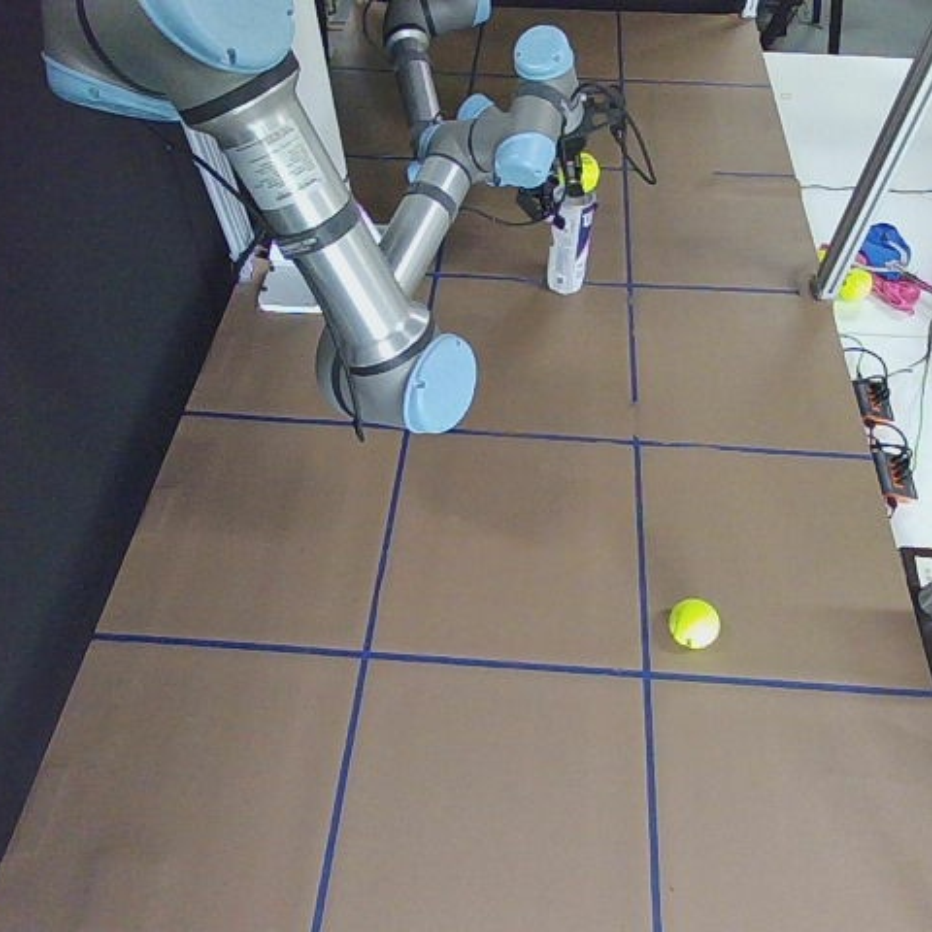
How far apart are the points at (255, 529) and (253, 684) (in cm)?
25.2
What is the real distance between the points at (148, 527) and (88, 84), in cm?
69.7
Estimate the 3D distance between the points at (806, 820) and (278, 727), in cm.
69.2
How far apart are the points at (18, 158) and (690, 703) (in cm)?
112.4
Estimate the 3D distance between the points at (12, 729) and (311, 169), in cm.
91.7
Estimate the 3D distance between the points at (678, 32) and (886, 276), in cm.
100.7
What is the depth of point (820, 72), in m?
2.156
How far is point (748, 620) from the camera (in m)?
1.055
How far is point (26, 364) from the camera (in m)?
0.964
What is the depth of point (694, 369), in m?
1.330
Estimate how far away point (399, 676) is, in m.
1.005
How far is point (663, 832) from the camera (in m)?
0.893
